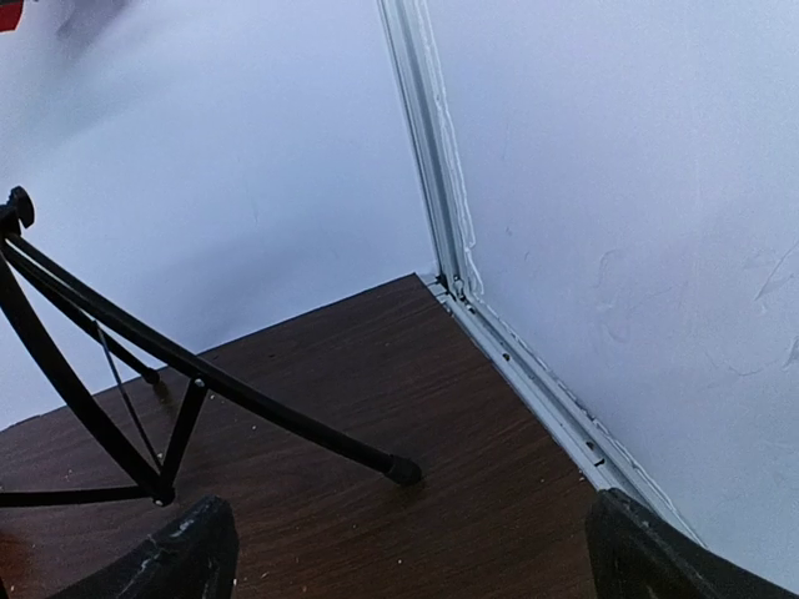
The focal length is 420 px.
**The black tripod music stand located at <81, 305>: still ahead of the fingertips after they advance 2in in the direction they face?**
Yes.

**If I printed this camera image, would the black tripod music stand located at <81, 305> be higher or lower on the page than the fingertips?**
In the camera image, the black tripod music stand located at <81, 305> appears higher than the fingertips.

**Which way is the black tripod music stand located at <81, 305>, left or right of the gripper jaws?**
Left for the black tripod music stand located at <81, 305>.

